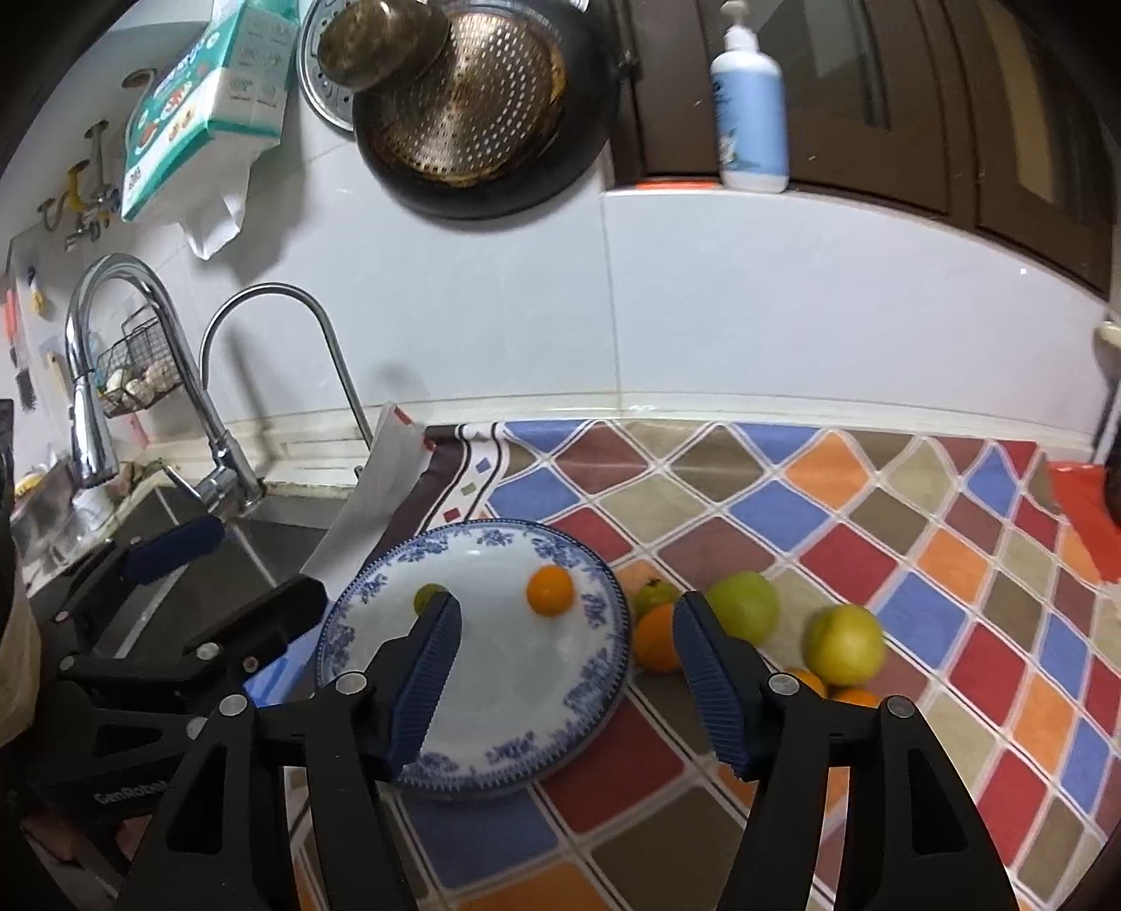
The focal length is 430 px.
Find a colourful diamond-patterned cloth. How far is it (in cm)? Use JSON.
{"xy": [616, 827], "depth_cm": 16.7}
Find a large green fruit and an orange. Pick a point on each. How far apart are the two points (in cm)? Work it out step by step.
Large green fruit: pixel (745, 602), depth ~ 22.3 cm
Orange: pixel (551, 593), depth ~ 27.2 cm
Offset in the image plane ~ 11.1 cm
Depth offset = 27.2 - 22.3 = 4.9 cm
Distance = sqrt(offset in the image plane**2 + depth offset**2) = sqrt(11.1**2 + 4.9**2) = 12.1 cm
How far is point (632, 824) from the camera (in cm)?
16.8
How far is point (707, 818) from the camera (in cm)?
16.3
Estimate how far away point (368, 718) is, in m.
0.068
